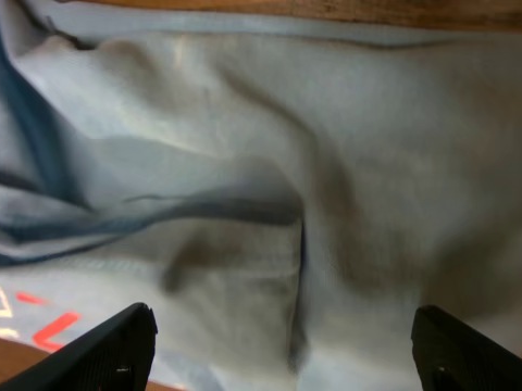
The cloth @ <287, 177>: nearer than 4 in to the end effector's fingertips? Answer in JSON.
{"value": true}

